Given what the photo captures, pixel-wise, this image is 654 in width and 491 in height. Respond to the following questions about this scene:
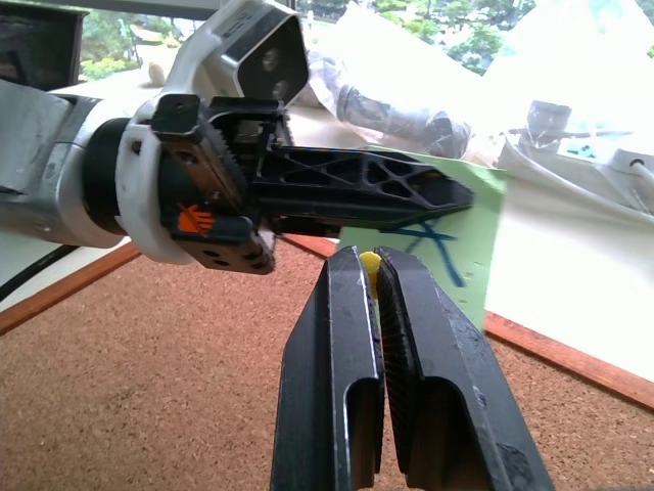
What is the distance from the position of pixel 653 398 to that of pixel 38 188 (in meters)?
0.295

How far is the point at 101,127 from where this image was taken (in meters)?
0.145

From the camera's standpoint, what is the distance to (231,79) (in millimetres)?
152

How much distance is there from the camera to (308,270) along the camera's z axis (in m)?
0.288

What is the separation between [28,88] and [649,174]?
0.355m

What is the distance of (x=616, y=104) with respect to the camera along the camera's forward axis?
0.289 m

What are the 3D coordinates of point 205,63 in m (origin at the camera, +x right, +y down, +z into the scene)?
(-0.043, -0.068, 0.148)

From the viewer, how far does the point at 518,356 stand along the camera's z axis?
229mm

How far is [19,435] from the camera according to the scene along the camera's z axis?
18.9 cm

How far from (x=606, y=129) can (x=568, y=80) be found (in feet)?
0.175

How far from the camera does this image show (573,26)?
32.5 cm

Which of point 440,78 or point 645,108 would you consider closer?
point 645,108

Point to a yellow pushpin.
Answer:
[371, 267]

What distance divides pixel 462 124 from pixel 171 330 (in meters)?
0.283

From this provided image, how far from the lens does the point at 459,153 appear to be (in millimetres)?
350

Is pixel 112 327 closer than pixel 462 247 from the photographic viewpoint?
No

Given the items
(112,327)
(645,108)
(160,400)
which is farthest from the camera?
(645,108)

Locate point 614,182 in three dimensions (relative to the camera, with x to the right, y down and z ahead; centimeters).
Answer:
(21.0, -4.5, 28.6)
